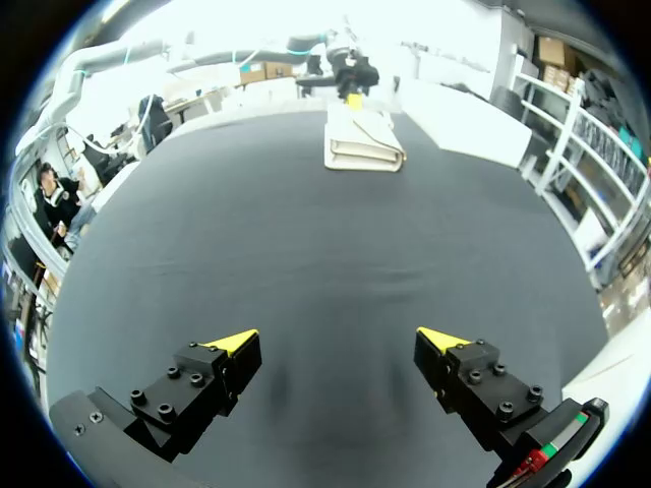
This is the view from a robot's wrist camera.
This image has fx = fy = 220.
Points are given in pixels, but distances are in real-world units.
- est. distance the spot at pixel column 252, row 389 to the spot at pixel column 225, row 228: 0.21 metres
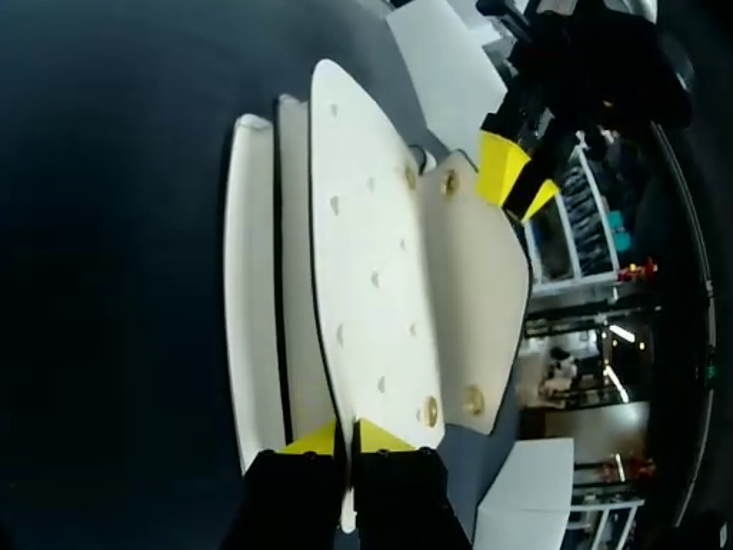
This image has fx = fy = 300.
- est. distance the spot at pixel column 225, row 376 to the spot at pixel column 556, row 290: 2.56 metres
